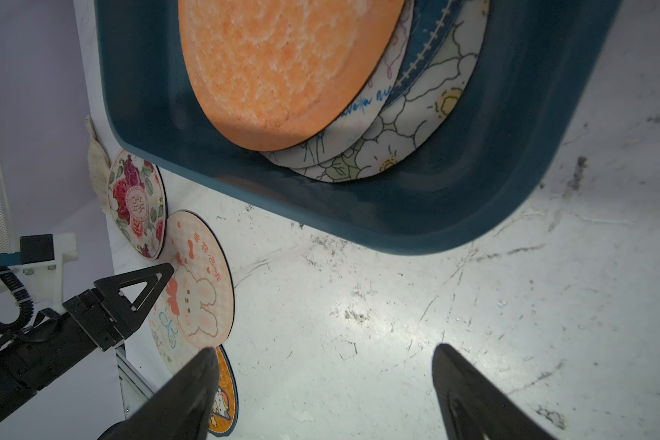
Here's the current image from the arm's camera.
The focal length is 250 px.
Relative to the gripper, the floral coaster at (135, 187) is on the left.
To bring the tool in line with the blue coaster at (435, 30), nudge it right.
To be in line with the plain orange coaster at (281, 60), the fingertips should slide 30 mm to the left.
In the wrist camera image, pointing straight at the blue coaster at (435, 30) requires the gripper to move up.
In the pointing direction, the distance still to close between the jaws and the plain orange coaster at (281, 60) is 137 mm.
